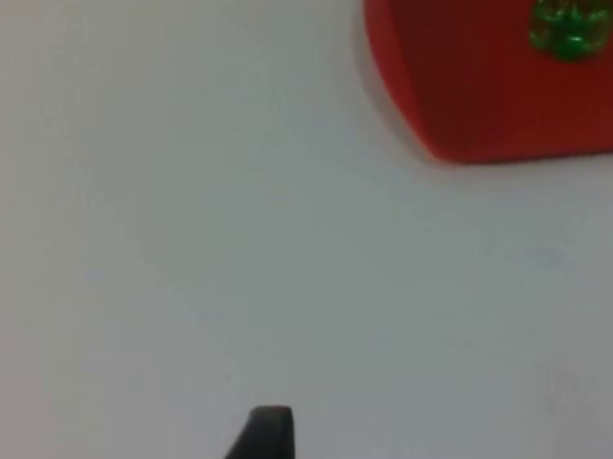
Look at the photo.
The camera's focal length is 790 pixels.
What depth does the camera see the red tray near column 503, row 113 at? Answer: Approximately 56.7cm.
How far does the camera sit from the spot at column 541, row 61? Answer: About 60.5cm.
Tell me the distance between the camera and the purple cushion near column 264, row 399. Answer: I can't see the purple cushion here.
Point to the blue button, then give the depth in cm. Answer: I can't spot any blue button.
